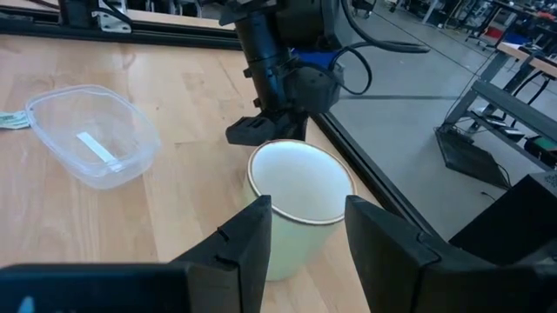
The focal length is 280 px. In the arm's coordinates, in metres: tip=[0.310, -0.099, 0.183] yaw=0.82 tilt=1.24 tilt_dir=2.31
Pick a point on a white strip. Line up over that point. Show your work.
White strip: at (91, 143)
Going straight down, the gripper lands: below the image
Error right in the image ≈ -0.208 m
Error up in the image ≈ 0.202 m
Image right, in the arm's axes = (cos(yaw), sin(yaw)) = (cos(0.82), sin(0.82)) = (0.682, 0.731)
Image up, in the arm's axes = (-sin(yaw), cos(yaw)) = (-0.731, 0.682)
Move = error right × image right + error up × image up = -0.208 × (0.682, 0.731) + 0.202 × (-0.731, 0.682) = (-0.290, -0.014) m
Target = tip + move = (0.310, -0.099) + (-0.290, -0.014) = (0.020, -0.113) m
Distance to move = √((-0.290)² + (-0.014)²) = 0.290 m
Lined up already (within 0.02 m)? 0.290 ≥ 0.02, so no
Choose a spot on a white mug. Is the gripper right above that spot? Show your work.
White mug: at (297, 173)
Going straight down, the gripper lands: below the image
Error right in the image ≈ 0.024 m
Error up in the image ≈ 0.107 m
Image right, in the arm's axes = (cos(yaw), sin(yaw)) = (cos(0.82), sin(0.82)) = (0.682, 0.731)
Image up, in the arm's axes = (-sin(yaw), cos(yaw)) = (-0.731, 0.682)
Move = error right × image right + error up × image up = 0.024 × (0.682, 0.731) + 0.107 × (-0.731, 0.682) = (-0.062, 0.091) m
Target = tip + move = (0.310, -0.099) + (-0.062, 0.091) = (0.248, -0.008) m
Distance to move = √((-0.062)² + 0.091²) = 0.110 m
Lined up (within 0.02 m)? 0.110 ≥ 0.02, so no
